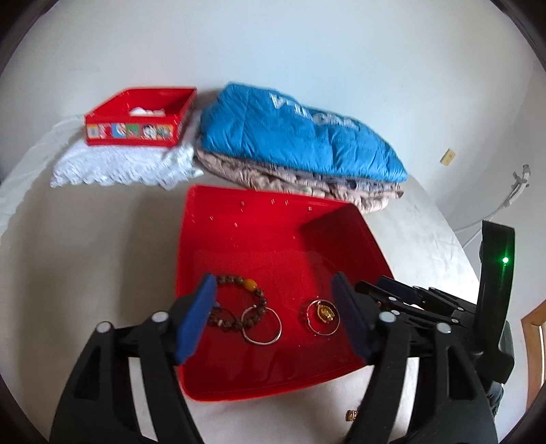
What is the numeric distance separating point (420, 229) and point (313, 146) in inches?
15.16

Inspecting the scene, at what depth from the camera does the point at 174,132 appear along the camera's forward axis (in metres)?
0.339

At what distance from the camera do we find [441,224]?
57.6cm

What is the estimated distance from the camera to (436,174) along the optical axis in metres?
0.839

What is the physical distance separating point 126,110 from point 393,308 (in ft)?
2.400

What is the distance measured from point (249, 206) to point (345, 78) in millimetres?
534

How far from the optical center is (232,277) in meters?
0.243

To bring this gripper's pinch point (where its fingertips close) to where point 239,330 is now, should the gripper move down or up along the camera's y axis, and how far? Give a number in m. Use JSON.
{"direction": "down", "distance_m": 0.081}

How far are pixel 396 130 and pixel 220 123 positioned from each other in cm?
67.5

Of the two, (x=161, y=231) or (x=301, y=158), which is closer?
(x=161, y=231)

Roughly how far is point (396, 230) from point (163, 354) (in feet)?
1.640

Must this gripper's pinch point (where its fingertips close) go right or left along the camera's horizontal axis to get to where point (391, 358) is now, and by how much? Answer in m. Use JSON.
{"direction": "right", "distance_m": 0.038}

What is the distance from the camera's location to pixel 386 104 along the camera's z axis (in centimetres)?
56.5

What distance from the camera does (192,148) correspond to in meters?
0.345

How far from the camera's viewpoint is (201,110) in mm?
520

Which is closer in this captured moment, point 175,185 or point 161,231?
point 161,231

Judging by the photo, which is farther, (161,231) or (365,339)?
(161,231)

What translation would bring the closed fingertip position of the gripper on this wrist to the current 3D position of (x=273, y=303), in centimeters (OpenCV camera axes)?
(0.0, 6.1, 11.2)

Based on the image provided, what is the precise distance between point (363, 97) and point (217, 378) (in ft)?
2.529

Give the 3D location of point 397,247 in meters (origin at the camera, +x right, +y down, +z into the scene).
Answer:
(0.262, 0.048, 0.392)

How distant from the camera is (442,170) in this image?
0.824m

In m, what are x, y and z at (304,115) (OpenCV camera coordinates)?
(0.066, -0.239, 0.410)

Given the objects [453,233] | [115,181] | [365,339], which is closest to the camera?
[365,339]

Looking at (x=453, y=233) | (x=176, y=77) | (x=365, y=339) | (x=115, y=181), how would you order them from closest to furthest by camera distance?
(x=365, y=339)
(x=115, y=181)
(x=176, y=77)
(x=453, y=233)

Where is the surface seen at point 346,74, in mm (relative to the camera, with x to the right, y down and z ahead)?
(217, -455, 489)

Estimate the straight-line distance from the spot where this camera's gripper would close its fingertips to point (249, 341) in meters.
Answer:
0.118

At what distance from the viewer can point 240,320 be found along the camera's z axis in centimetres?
21.4
